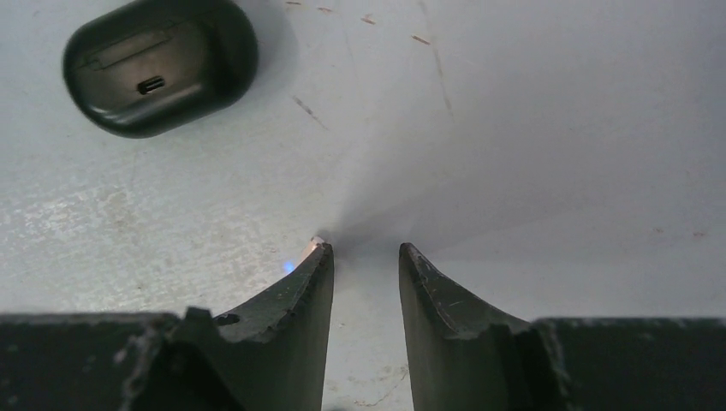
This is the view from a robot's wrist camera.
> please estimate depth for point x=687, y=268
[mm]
approx. 143 millimeters
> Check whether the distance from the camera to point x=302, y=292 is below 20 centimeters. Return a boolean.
true
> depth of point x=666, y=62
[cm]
approx. 12.2 centimeters
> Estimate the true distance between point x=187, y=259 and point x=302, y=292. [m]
approx. 0.091 meters
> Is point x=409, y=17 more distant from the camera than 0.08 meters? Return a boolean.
true
